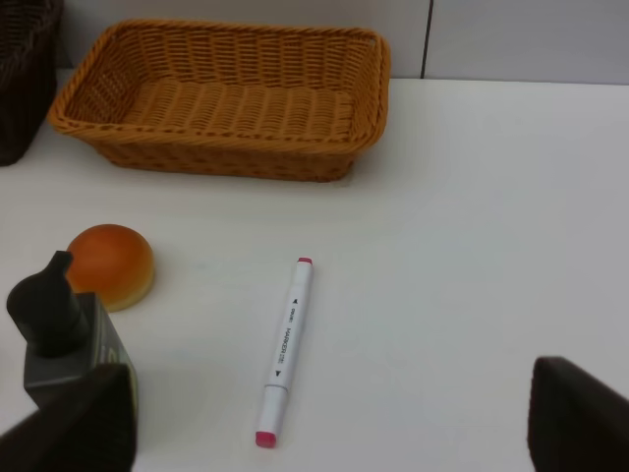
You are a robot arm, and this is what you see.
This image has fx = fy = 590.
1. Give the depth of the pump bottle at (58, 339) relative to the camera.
12.3 inches
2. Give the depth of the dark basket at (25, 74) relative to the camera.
21.6 inches
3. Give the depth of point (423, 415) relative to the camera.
15.7 inches
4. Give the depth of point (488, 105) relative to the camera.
24.8 inches
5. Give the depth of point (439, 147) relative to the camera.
23.1 inches
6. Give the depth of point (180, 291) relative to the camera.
18.7 inches
